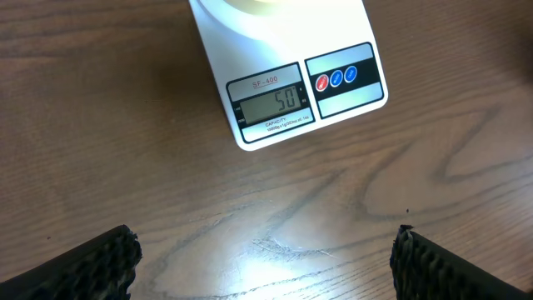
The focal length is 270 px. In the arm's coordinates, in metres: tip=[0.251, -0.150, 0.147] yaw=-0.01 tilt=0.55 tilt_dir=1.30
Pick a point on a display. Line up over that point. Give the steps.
Display: at (278, 102)
Spot straight below the gripper: (240, 199)
Gap right in the picture ≈ 0.031 m
Gap up in the picture ≈ 0.085 m
Picture right, in the arm's axes = (cos(yaw), sin(yaw)) = (cos(-0.01), sin(-0.01)) = (1.000, -0.010)
Picture up, in the arm's axes = (-sin(yaw), cos(yaw)) = (0.010, 1.000)
Move = gap right × picture right + gap up × picture up = 0.031 × (1.000, -0.010) + 0.085 × (0.010, 1.000) = (0.032, 0.085) m
Goal = tip + move = (0.251, -0.150) + (0.032, 0.085) = (0.283, -0.065) m
Length of the move = √(0.032² + 0.085²) = 0.091 m
Lined up before the move (within 0.02 m)? 0.091 ≥ 0.02, so no
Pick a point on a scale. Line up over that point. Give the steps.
Scale: at (291, 48)
Spot straight below the gripper: (240, 199)
Gap right in the picture ≈ 0.041 m
Gap up in the picture ≈ 0.132 m
Picture right, in the arm's axes = (cos(yaw), sin(yaw)) = (cos(-0.01), sin(-0.01)) = (1.000, -0.010)
Picture up, in the arm's axes = (-sin(yaw), cos(yaw)) = (0.010, 1.000)
Move = gap right × picture right + gap up × picture up = 0.041 × (1.000, -0.010) + 0.132 × (0.010, 1.000) = (0.042, 0.132) m
Goal = tip + move = (0.251, -0.150) + (0.042, 0.132) = (0.293, -0.018) m
Length of the move = √(0.042² + 0.132²) = 0.139 m
Lined up before the move (within 0.02 m)? 0.139 ≥ 0.02, so no
